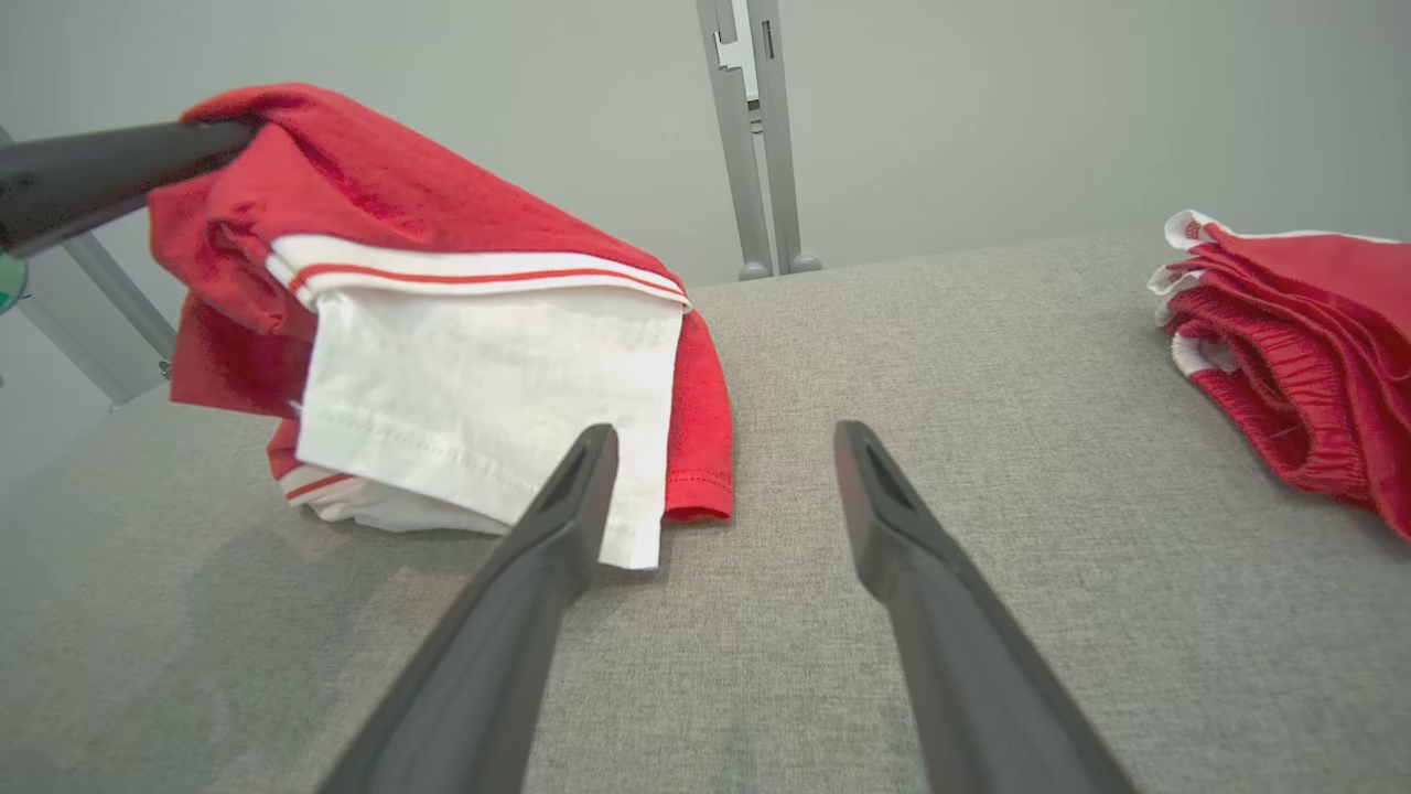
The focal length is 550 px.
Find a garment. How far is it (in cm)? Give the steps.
Position in the image: (413, 304)
Edges: (151, 209), (729, 512)
Apparent size = sqrt((729 - 151)**2 + (512 - 209)**2) = 653 px
Real size ~ 21.0 cm
Depth = focal length * real size / apparent size = 550 * 21.0 / 653 = 17.7 cm
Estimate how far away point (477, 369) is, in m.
0.185
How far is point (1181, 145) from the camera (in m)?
0.581
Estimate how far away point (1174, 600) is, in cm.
16.8
